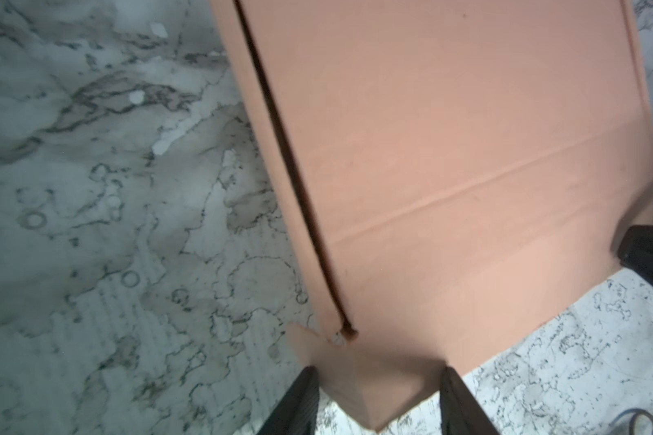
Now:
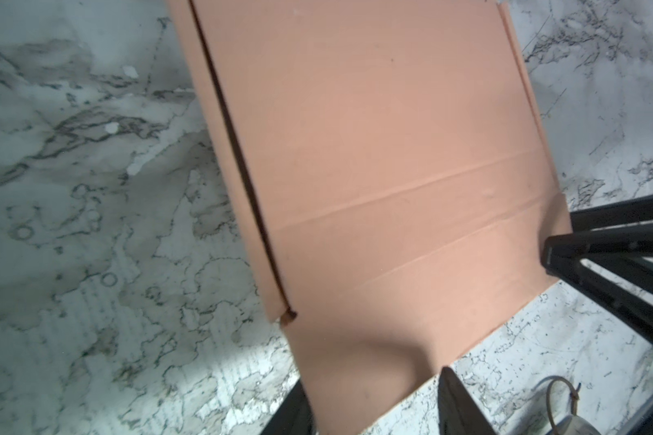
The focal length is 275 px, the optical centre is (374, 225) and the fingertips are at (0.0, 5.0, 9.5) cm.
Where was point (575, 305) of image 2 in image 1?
out of view
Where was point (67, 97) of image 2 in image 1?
[86, 59]
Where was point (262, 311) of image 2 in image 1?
[305, 323]
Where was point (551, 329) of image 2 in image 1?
[633, 352]
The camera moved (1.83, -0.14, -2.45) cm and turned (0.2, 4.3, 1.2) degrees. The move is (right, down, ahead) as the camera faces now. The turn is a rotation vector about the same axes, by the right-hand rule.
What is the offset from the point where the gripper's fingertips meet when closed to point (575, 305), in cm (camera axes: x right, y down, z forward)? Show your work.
Match in image 1: out of view, so can't triangulate
Depth ≈ 22.6 cm
Right of the camera ≈ 16.5 cm
Down from the camera ≈ 6.2 cm
Offset = (right, down, depth) − fingertips = (16.5, 6.2, 22.6) − (0.0, 5.0, 9.5) = (16.5, 1.2, 13.1) cm
Is that point where the fingertips would close? no
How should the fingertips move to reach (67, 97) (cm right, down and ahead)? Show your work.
Match in image 1: (86, 59)
Lens distortion: small
With the camera's turn undone = (86, 59) rotated by (-0.2, -4.3, -1.2) degrees = (36, 52)
Parallax in y = 52 − 97 = -45 px
Pixels from centre = 52 − 225 = -173 px
Depth = (focal length × move down − pixels from centre × move ahead) / parallax = (275 × (-0.14) − (-173) × (-2.45)) / (-45) = (-38.5 − 423.85) / (-45) = -462.35 / (-45) = 10.3 cm
Right of the camera ≈ -11.6 cm
Down from the camera ≈ -4.5 cm
Offset = (right, down, depth) − fingertips = (-11.6, -4.5, 10.3) − (0.0, 5.0, 9.5) = (-11.6, -9.5, 0.8) cm
Is that point where the fingertips would close? no
